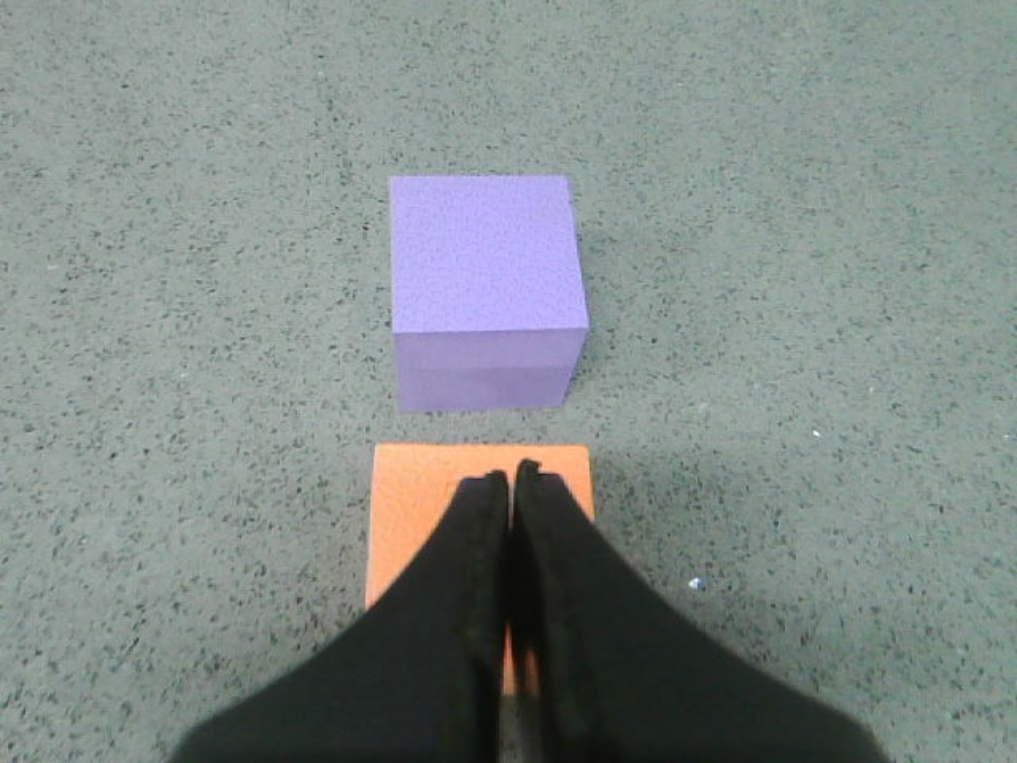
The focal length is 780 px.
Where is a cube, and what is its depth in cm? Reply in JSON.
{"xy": [488, 301], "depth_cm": 24.3}
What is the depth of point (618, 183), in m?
0.350
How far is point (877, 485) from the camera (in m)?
0.289
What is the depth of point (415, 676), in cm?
6.7
